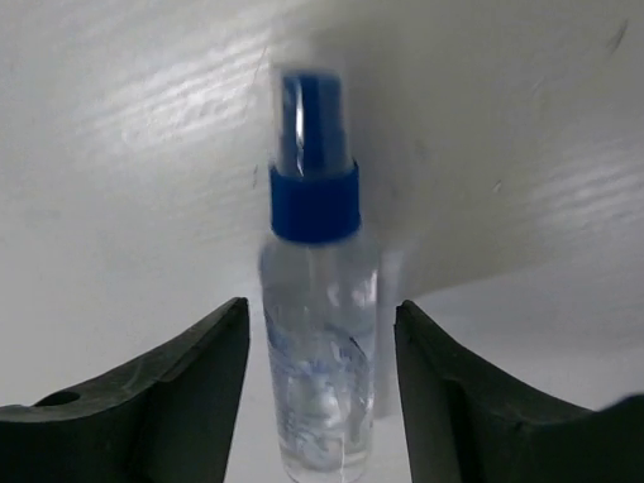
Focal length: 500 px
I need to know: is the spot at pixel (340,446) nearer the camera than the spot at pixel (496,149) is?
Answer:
No.
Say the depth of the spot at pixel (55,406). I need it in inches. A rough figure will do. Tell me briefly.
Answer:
About 3 inches from the camera.
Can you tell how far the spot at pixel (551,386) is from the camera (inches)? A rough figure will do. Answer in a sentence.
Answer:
The spot at pixel (551,386) sits about 6 inches away.
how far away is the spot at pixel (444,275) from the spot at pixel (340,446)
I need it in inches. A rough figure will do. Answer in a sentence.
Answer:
The distance is about 3 inches.
